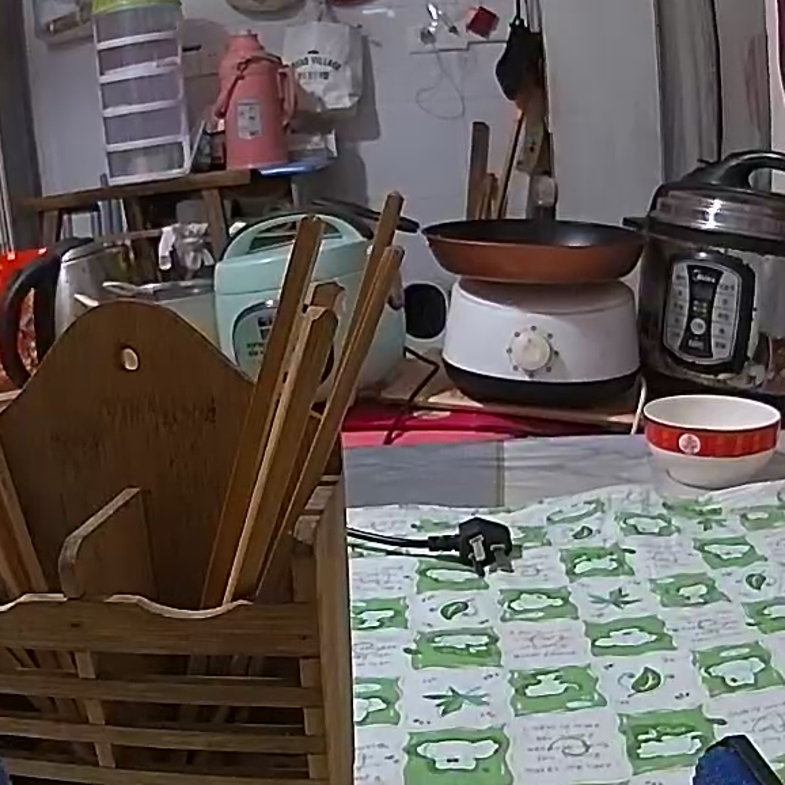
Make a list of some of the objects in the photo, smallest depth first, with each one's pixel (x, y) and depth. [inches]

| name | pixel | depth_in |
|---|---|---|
| wooden chopstick | [383, 262] | 9.6 |
| red and white bowl | [701, 440] | 24.3 |
| brown frying pan | [511, 250] | 31.5 |
| white electric cooker | [503, 342] | 33.9 |
| light green rice cooker | [249, 275] | 35.7 |
| pink thermos | [256, 102] | 76.4 |

